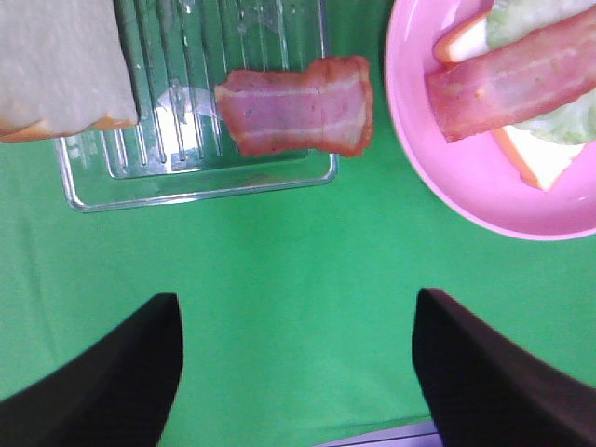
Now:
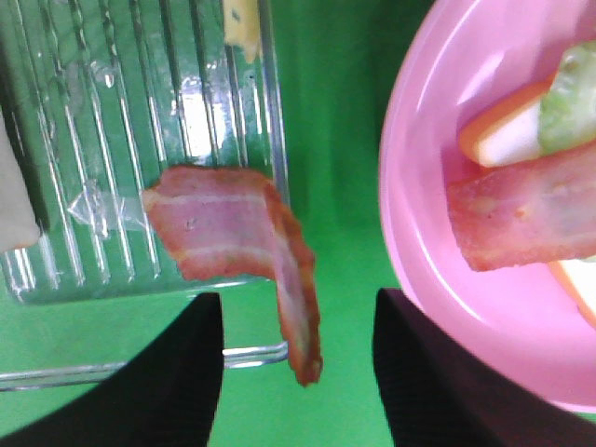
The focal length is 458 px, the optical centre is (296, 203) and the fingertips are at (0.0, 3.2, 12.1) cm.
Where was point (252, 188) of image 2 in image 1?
[293, 85]
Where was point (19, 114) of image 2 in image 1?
[125, 29]
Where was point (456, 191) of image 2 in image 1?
[435, 80]
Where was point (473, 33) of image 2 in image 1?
out of view
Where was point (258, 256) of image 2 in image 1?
[298, 135]
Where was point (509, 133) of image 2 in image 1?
[468, 39]
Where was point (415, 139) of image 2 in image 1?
[406, 50]
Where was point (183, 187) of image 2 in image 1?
[244, 84]
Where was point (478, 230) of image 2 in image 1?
[450, 109]
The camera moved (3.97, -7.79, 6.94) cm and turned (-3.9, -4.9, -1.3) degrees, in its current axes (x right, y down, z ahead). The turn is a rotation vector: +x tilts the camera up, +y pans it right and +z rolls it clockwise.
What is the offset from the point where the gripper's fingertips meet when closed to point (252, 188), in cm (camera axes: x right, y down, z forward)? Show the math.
Match in image 1: (293, 85)
Lens distortion: small
Corrected for the turn = (293, 85) rotated by (3.9, 4.9, 1.3) degrees = (336, 51)
Shift in y = 51 - 188 = -137 px
Pixels from centre = 51 - 203 = -152 px
Depth = (focal length * move down - pixels from centre * move ahead) / shift = (458 * (-7.79) - (-152) * 6.94) / (-137) = (-3567.82 - (-1054.88)) / (-137) = -2512.94 / (-137) = 18.3 cm
Right of the camera = (x - centre x) * depth / focal length = (252 - 296) * 18.3 / 458 = -1.8 cm
Down from the camera = (y - centre y) * depth / focal length = (188 - 203) * 18.3 / 458 = -0.6 cm
Offset = (right, down, depth) - fingertips = (-1.8, -0.6, 18.3) - (0.0, 3.2, 12.1) = (-1.8, -3.8, 6.2) cm
Between the fingers? no
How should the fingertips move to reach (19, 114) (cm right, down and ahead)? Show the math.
Match in image 1: (125, 29)
Lens distortion: small
Corrected for the turn = (125, 29) rotated by (3.9, 4.9, 1.3) degrees = (168, -6)
Shift in x = 168 - 19 = 149 px
Pixels from centre = 168 - 296 = -128 px
Depth = (focal length * move right - pixels from centre * move ahead) / shift = (458 * 3.97 - (-128) * 6.94) / 149 = (1818.26 - (-888.32)) / 149 = 2706.58 / 149 = 18.2 cm
Right of the camera = (x - centre x) * depth / focal length = (19 - 296) * 18.2 / 458 = -11.0 cm
Down from the camera = (y - centre y) * depth / focal length = (114 - 203) * 18.2 / 458 = -3.5 cm
Offset = (right, down, depth) - fingertips = (-11.0, -3.5, 18.2) - (0.0, 3.2, 12.1) = (-11.0, -6.7, 6.1) cm
Between the fingers? no
